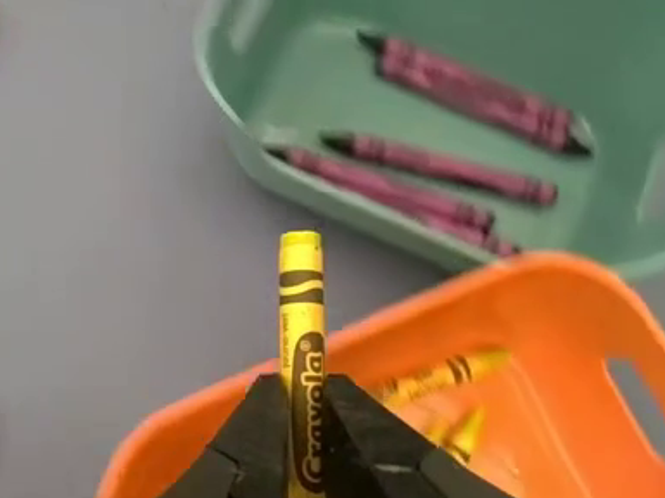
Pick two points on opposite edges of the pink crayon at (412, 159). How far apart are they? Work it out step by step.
Physical span ≈ 9.3 cm
Edge pixels: (321, 136), (554, 196)
Apparent span = √((554 - 321)² + (196 - 136)²) = 241 px
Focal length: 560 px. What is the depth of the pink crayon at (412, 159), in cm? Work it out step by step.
Depth = focal length × physical span / apparent span = 560 × 9.3 / 241 = 21.6 cm
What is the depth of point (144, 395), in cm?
20.4
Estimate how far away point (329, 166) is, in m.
0.22
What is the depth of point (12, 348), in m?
0.21
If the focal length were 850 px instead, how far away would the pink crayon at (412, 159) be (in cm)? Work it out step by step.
Depth = focal length × physical span / apparent span = 850 × 9.3 / 241 = 32.8 cm
